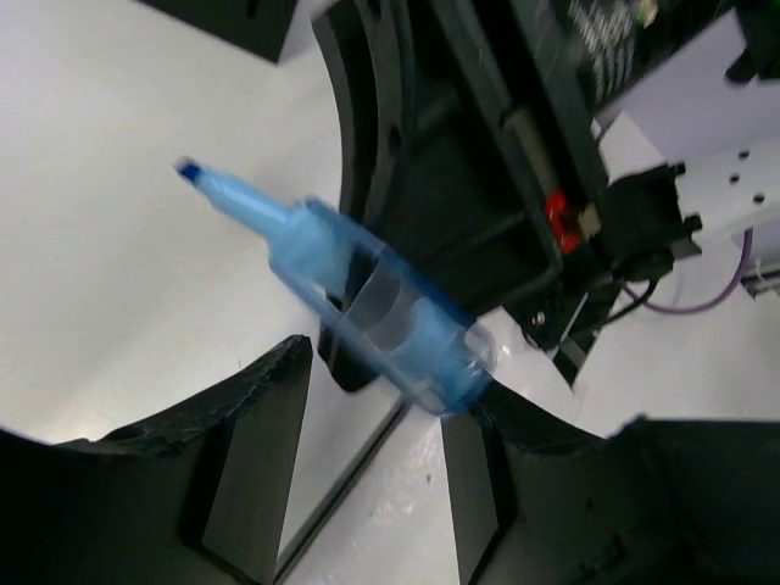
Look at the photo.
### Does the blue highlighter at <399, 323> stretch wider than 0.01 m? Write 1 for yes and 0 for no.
1

